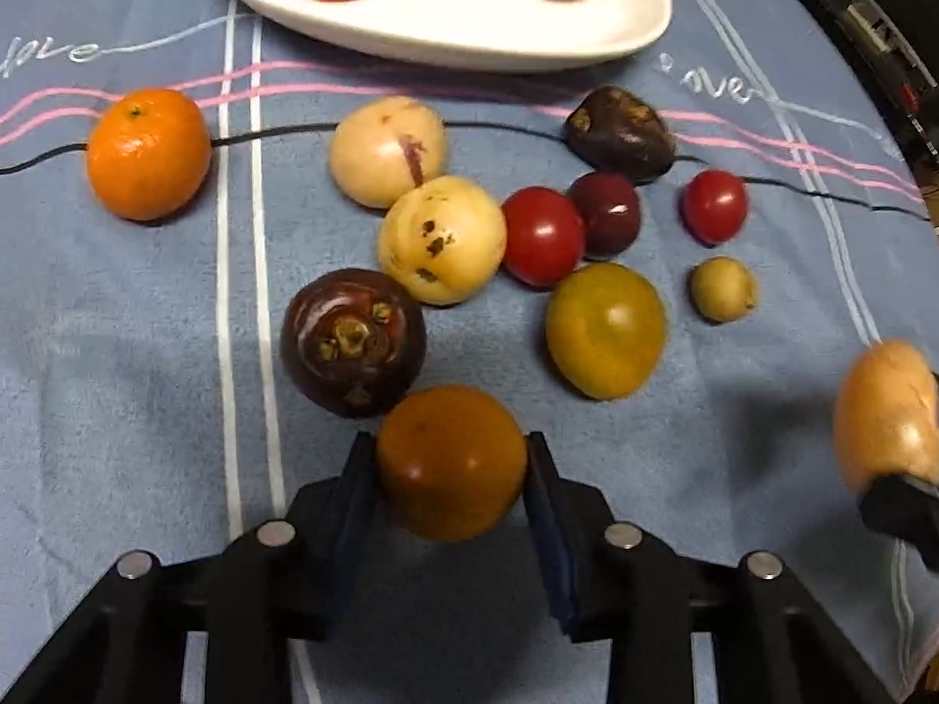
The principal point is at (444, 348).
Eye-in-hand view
Give the position of the mandarin in the camera frame (x right, y down, z forward), in inches.
Answer: (-3.6, -2.0, 4.8)
Could you estimate the x, y, z coordinates of the dark purple mangosteen relative to the camera? I'd like them in inches, and the axes are x right, y down, z forward.
Answer: (-1.0, 0.2, 5.0)
